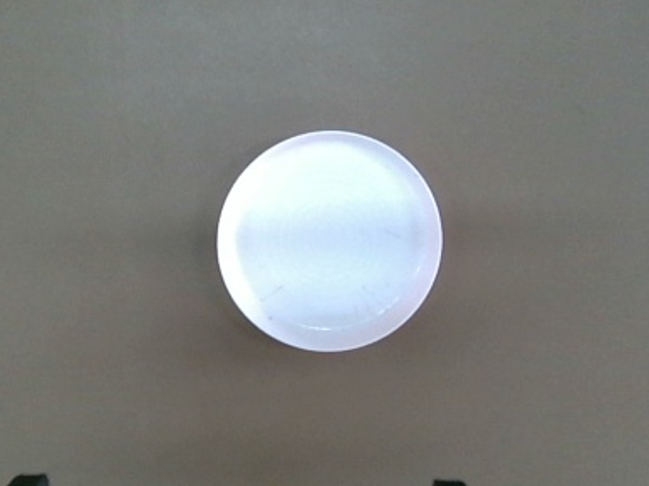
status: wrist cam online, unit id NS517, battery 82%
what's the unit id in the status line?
The unit id is NS517.
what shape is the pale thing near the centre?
It's round, with a raised rim.
Kindly provide the distance between the empty pale pink plate located at (329, 240) and the spot at pixel (188, 471). (in mm) Tell me briefly.
Roughly 250 mm.
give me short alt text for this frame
Overhead view of a round, pale, empty plate on a plain brownish surface.
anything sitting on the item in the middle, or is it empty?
It's empty.
